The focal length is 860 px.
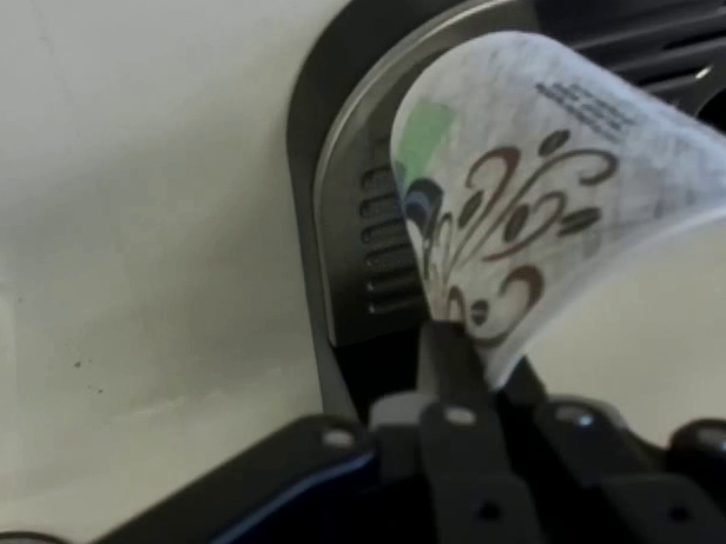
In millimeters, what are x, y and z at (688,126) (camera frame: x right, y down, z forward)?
(60, -27, 167)

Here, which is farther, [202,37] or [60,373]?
[60,373]

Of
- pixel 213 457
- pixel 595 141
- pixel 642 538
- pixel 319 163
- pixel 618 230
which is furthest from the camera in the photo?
pixel 213 457

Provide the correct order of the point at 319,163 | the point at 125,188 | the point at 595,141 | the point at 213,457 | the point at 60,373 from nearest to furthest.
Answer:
the point at 595,141 → the point at 319,163 → the point at 125,188 → the point at 60,373 → the point at 213,457

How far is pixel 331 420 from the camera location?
0.123 m

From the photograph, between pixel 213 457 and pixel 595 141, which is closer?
pixel 595 141

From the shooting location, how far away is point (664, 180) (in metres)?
0.148

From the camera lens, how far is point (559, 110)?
0.180 meters

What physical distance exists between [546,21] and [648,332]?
0.314 ft

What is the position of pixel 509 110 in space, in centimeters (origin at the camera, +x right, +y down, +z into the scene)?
(3.1, -3.5, 18.8)

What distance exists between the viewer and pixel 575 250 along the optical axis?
0.147 metres

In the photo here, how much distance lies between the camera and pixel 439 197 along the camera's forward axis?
19.1cm

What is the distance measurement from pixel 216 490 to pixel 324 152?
16.3 cm

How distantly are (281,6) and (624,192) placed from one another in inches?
5.82

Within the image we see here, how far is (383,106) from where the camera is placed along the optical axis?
0.251 meters

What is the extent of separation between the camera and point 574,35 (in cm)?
25.9

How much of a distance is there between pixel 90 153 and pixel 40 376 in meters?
0.102

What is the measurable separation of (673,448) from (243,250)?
8.42 inches

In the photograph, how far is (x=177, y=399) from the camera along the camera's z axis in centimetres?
36.0

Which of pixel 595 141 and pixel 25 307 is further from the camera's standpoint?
pixel 25 307

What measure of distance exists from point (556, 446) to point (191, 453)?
290mm

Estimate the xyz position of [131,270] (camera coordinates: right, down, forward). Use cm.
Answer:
(-8.4, -0.1, 30.8)

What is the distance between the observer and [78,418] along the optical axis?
348 millimetres
